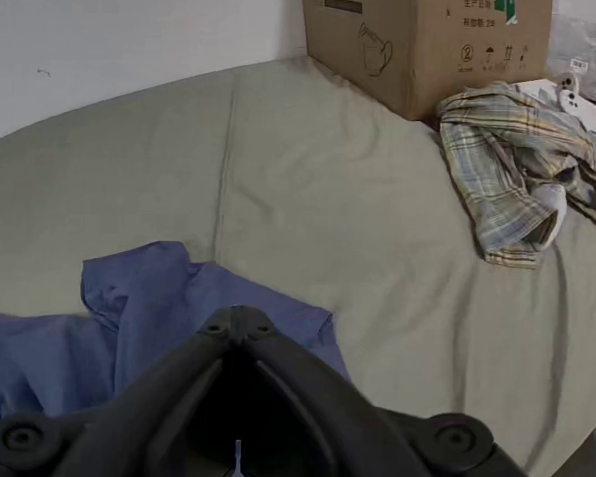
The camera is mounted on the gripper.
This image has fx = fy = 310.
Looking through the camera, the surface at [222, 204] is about 17.3 inches away.
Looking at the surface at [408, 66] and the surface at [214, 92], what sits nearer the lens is the surface at [408, 66].
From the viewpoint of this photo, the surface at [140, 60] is 31.5 inches away.
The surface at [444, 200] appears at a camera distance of 16.9 inches.
